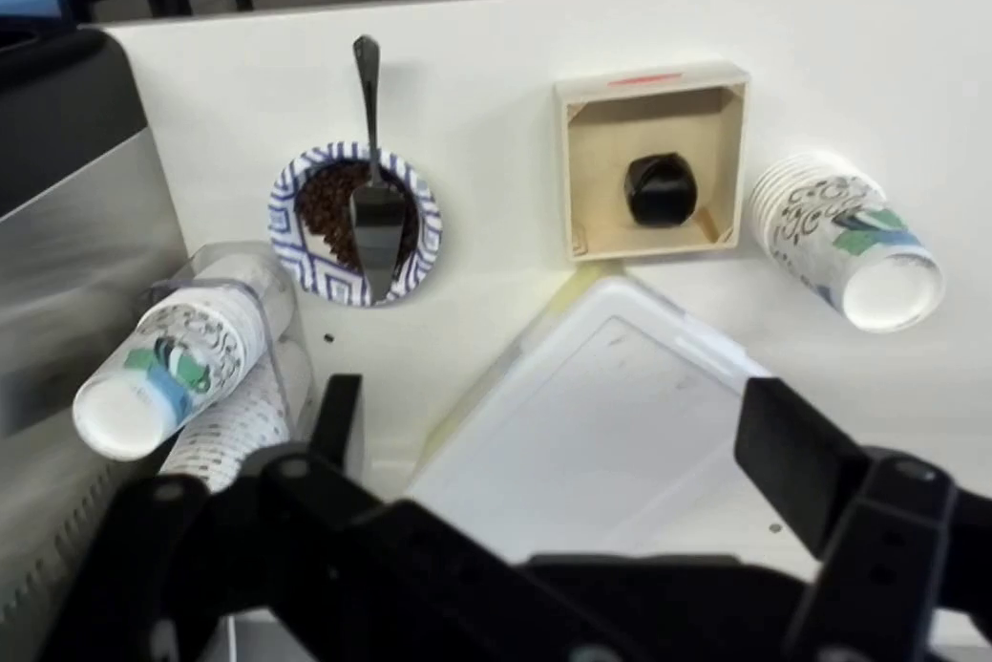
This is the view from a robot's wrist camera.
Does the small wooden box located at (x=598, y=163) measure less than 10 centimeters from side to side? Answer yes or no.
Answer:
No.
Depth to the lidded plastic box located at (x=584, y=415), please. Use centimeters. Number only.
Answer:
60.2
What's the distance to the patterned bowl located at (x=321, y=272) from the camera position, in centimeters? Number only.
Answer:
69.0
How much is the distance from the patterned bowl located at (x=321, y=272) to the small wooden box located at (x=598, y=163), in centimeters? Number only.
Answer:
27.9
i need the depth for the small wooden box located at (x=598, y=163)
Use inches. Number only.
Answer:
24.0
